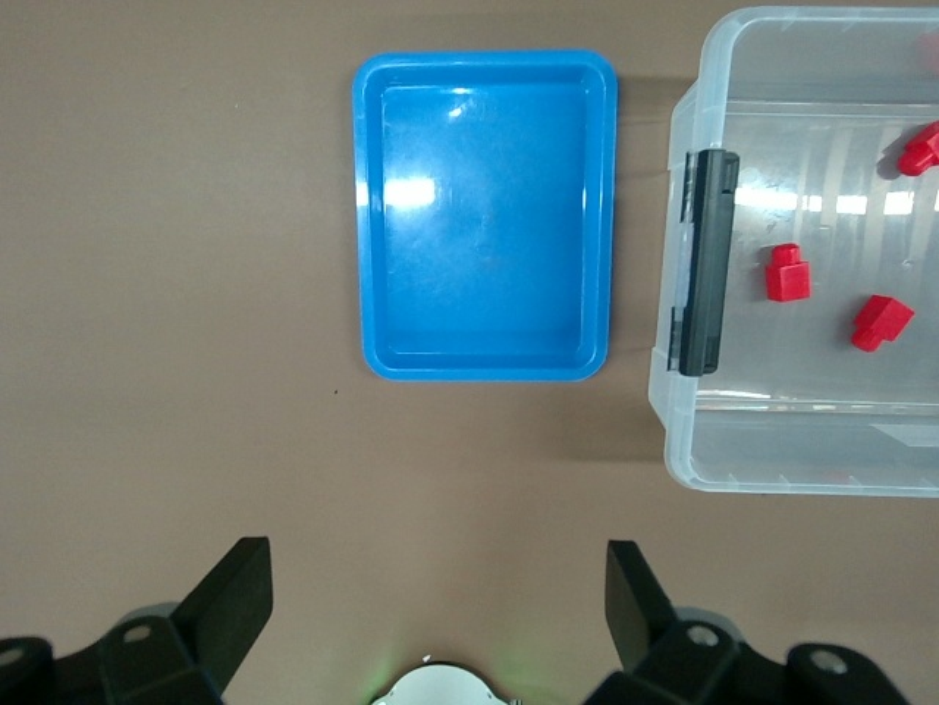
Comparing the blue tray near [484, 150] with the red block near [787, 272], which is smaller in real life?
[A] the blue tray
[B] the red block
B
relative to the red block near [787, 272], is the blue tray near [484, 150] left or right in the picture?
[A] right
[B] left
B
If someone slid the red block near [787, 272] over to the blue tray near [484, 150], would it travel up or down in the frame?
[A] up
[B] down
A
